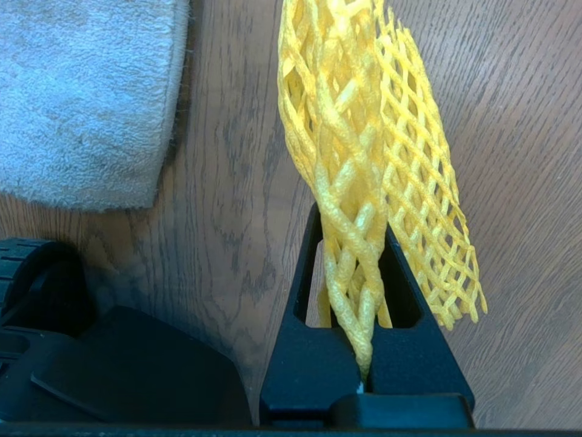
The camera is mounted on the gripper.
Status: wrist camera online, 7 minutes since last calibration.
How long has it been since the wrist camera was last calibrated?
It has been 7 minutes since the last calibration.
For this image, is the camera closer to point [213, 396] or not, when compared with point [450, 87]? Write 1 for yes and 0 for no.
0
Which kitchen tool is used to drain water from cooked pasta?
A colander
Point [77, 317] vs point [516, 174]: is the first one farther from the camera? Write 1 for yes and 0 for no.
1
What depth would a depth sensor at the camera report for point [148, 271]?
50.7 centimeters
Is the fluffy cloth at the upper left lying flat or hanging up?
It is lying flat on the surface.
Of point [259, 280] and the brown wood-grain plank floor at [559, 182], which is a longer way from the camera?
Point [259, 280]
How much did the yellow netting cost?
Can't tell from the photo
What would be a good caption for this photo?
A black gripper with yellow mesh netting above a brown wood-grain surface, near a pale blue-grey cloth.
